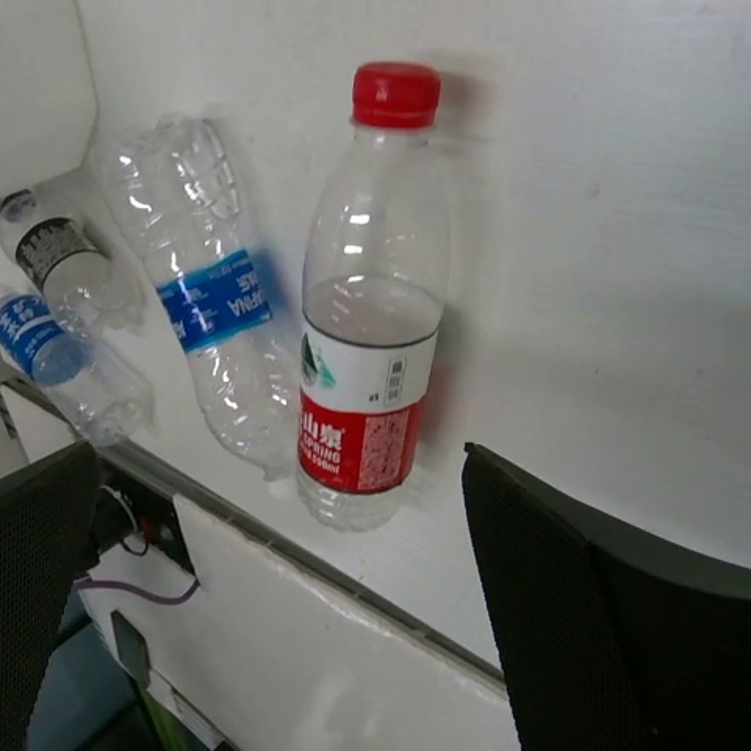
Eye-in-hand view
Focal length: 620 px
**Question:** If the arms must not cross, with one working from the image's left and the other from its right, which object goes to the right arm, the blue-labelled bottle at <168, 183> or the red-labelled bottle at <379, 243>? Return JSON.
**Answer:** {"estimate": "the red-labelled bottle"}

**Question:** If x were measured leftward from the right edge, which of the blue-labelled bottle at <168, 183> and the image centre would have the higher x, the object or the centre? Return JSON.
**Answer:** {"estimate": "the object"}

